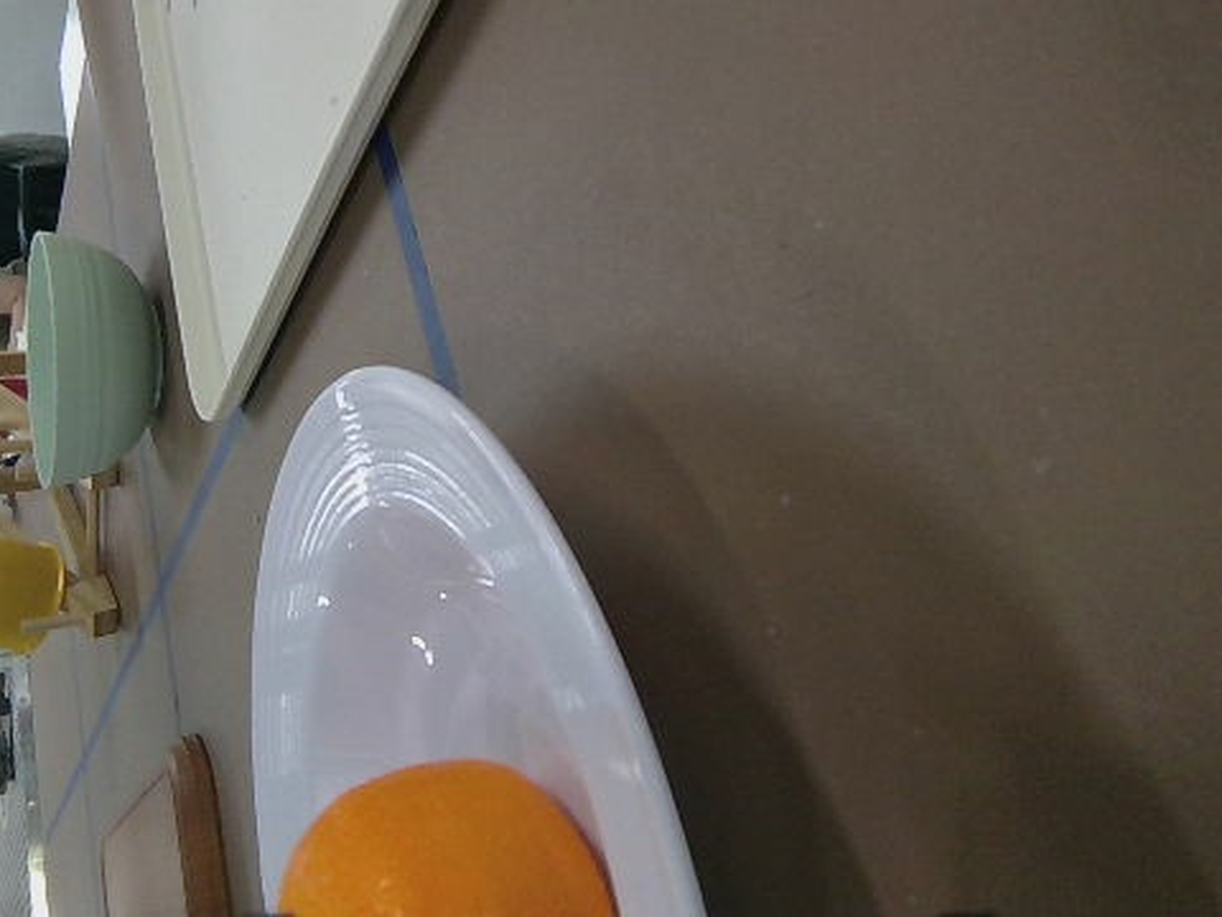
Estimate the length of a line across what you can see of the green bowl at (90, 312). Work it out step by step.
Real size ~ 11.4 cm
Edges: (94, 248), (94, 472)
Size in pixels = 472 - 248 = 224 px
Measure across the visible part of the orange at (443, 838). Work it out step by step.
Real size ~ 5.2 cm
Edges: (304, 838), (581, 838)
Size in pixels = 581 - 304 = 277 px
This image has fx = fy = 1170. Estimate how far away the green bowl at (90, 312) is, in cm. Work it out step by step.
Depth = focal length * real size / size in pixels = 1170 * 11.4 / 224 = 59.5 cm
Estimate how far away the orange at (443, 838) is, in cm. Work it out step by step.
Depth = focal length * real size / size in pixels = 1170 * 5.2 / 277 = 22.0 cm
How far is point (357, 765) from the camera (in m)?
0.30
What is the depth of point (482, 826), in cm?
21.1
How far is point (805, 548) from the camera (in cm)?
18.0
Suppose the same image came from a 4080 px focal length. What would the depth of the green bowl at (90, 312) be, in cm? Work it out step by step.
Depth = focal length * real size / size in pixels = 4080 * 11.4 / 224 = 207.6 cm
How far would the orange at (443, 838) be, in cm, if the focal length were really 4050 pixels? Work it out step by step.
Depth = focal length * real size / size in pixels = 4050 * 5.2 / 277 = 76.0 cm
